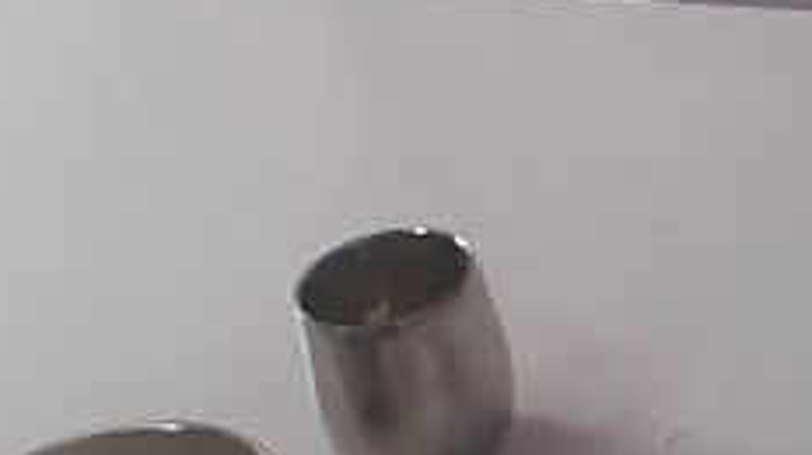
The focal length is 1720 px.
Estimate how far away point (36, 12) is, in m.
1.250
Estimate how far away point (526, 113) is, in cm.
91.0
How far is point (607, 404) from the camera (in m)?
0.657
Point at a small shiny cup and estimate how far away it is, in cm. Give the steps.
Location: (407, 355)
Edges: (312, 388), (501, 325)
Apparent span = √((501 − 312)² + (388 − 325)²) = 199 px
True span ≈ 7.4 cm
Distance from the camera = focal length × true span / apparent span = 1720 × 7.4 / 199 = 64.0 cm
